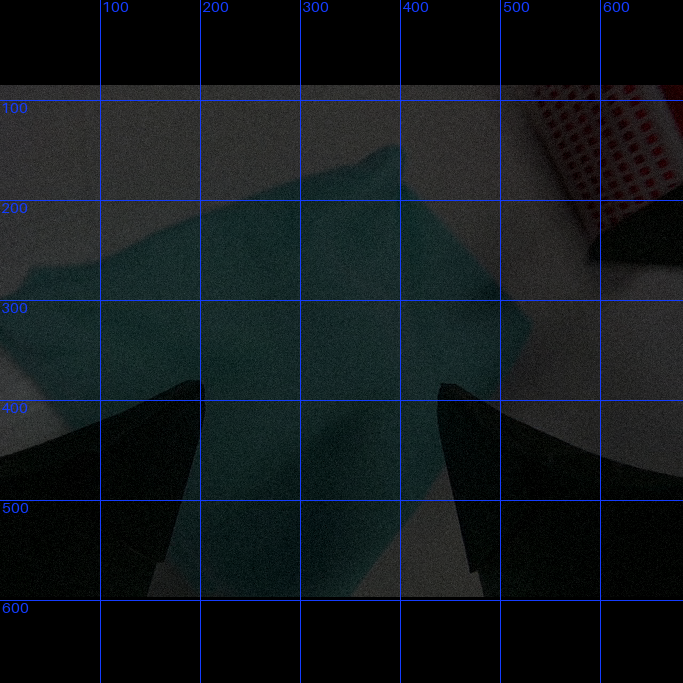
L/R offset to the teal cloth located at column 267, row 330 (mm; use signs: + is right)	-31
